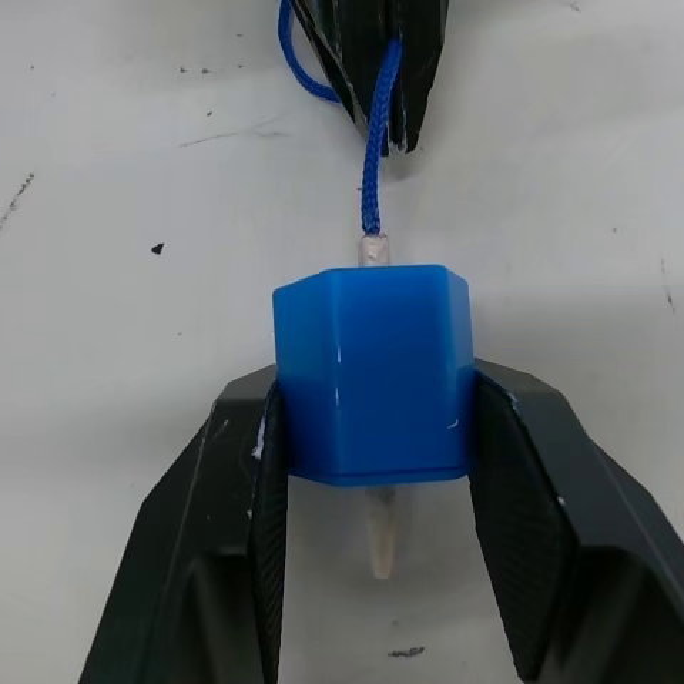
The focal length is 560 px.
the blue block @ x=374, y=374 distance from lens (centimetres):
8.0
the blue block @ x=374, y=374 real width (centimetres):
3.0
